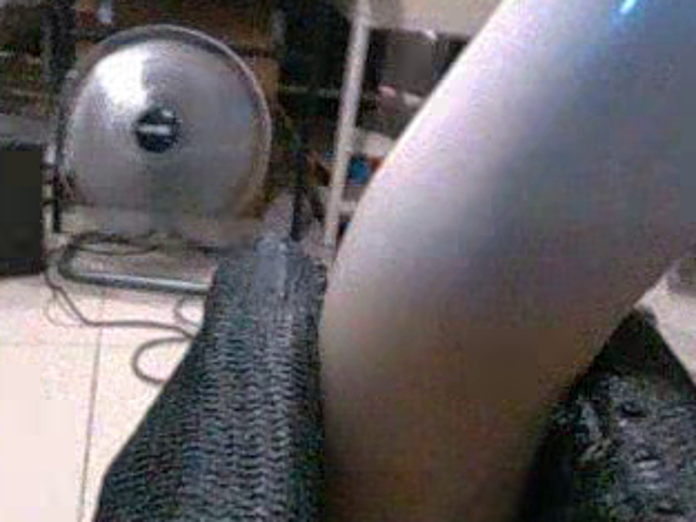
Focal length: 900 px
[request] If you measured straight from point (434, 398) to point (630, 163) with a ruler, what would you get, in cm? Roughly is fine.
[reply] Close to 2 cm.
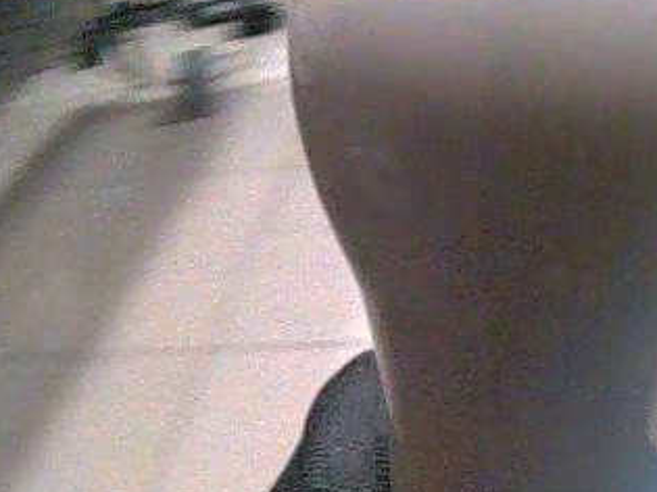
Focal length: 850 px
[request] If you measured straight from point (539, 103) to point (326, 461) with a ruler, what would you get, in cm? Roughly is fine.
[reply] Close to 3 cm.
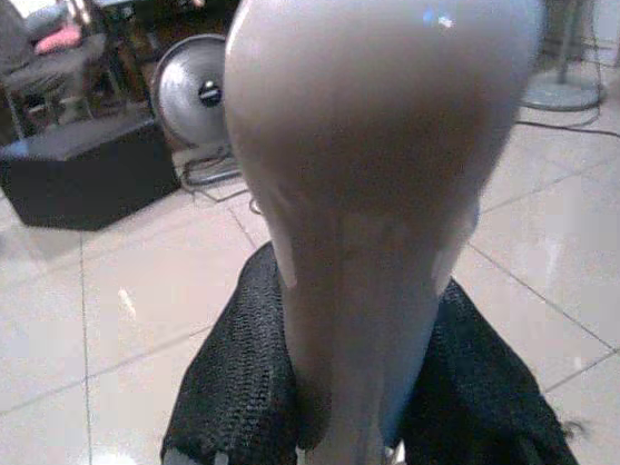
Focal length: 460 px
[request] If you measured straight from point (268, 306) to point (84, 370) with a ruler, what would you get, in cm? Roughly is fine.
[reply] Close to 113 cm.
